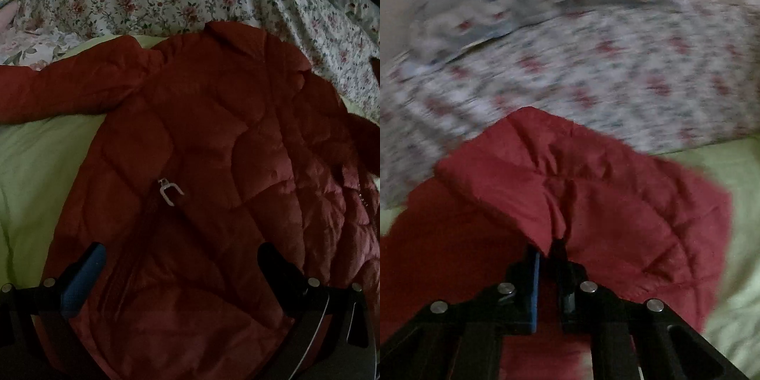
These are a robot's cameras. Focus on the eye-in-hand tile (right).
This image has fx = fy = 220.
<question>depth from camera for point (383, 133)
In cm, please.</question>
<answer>About 35.4 cm</answer>
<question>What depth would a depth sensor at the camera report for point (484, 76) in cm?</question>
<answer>About 34.1 cm</answer>
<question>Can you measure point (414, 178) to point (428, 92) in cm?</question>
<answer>About 23.0 cm</answer>
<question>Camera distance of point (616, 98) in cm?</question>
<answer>About 37.0 cm</answer>
